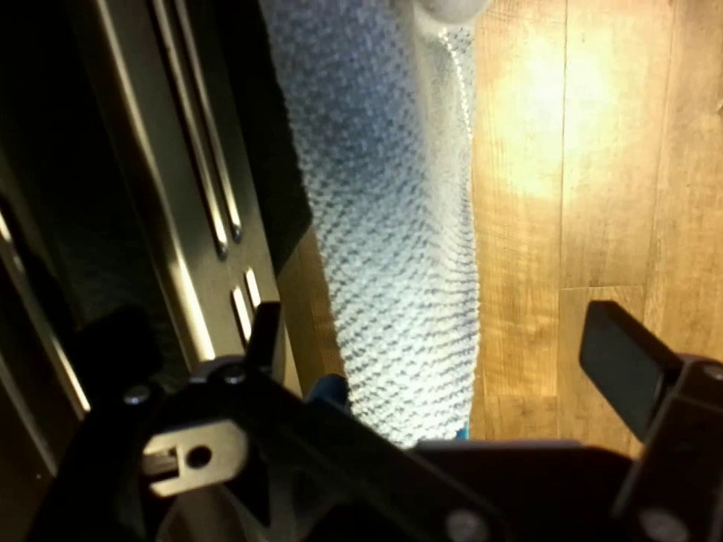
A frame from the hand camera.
Would you say the spot at pixel 340,53 lies more than 3 inches from where the camera is? Answer: Yes
the depth at the light blue towel at 386,257 in inches? A rough figure will do. Don't use digits. Answer: Six inches
ok so the spot at pixel 625,400 and the spot at pixel 351,436, which one is further away from the camera in this shot Answer: The spot at pixel 625,400
Quick one: depth of the spot at pixel 331,85 in inches? A rough figure will do. Don't use digits. Answer: Six inches
I want to know how far the spot at pixel 352,476 is from the camera. In inches, please. A rough figure will do. Don't use digits. Answer: Three inches
Tell me the distance from the camera to the spot at pixel 613,169. In inches, please. A rough figure will do. Don't use digits. Answer: Thirty-nine inches
How far is the spot at pixel 298,72 from where the picture was taken in inches? A rough figure will do. Don't use digits. Answer: Six inches
